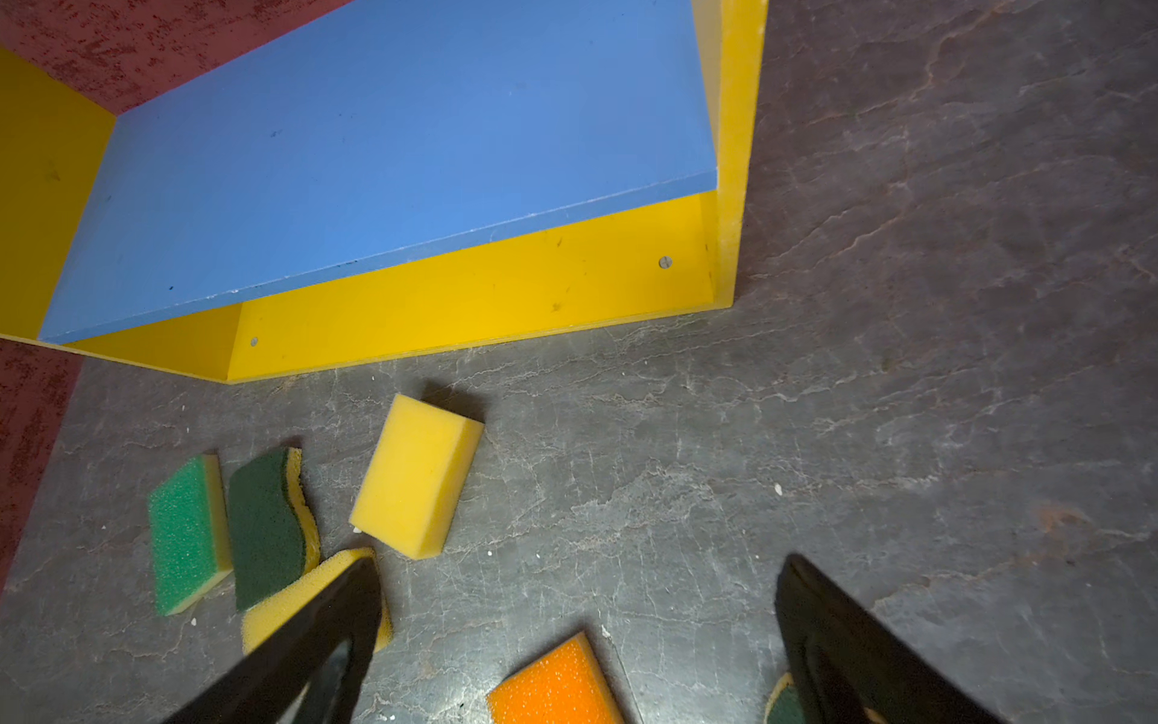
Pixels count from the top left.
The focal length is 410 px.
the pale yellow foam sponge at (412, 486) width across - 2.9 inches.
